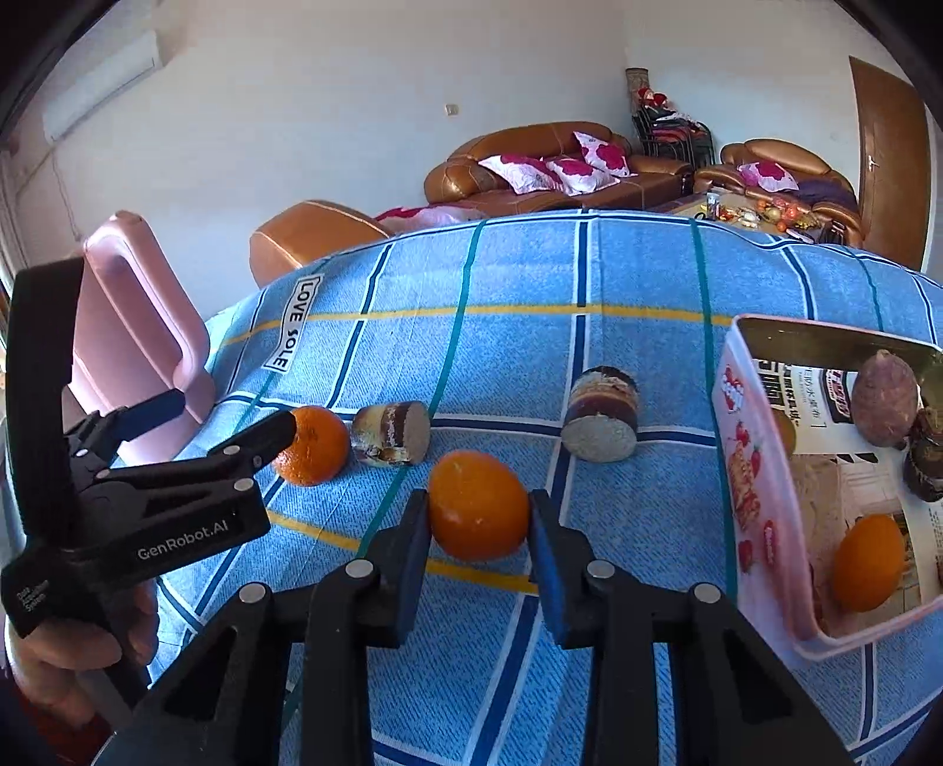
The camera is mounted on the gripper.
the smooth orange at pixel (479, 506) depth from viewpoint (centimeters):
10.2
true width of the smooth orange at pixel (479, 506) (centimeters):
3.0
